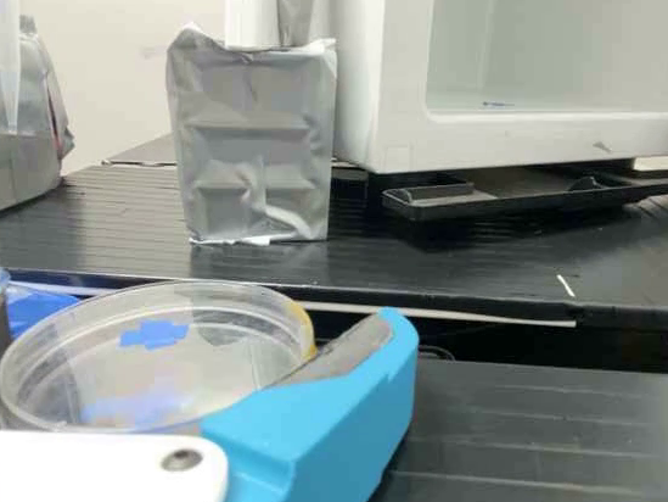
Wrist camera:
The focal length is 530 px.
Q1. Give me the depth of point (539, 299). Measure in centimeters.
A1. Depth: 26.2 centimeters.

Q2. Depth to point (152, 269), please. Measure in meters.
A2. The depth is 0.300 meters.

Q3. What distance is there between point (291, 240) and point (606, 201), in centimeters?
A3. Around 22.5 centimeters.

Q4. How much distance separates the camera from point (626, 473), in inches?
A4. Somewhere near 5.4 inches.

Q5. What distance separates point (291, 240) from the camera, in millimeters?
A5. Somewhere near 342 millimeters.

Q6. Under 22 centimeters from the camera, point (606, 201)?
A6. No.

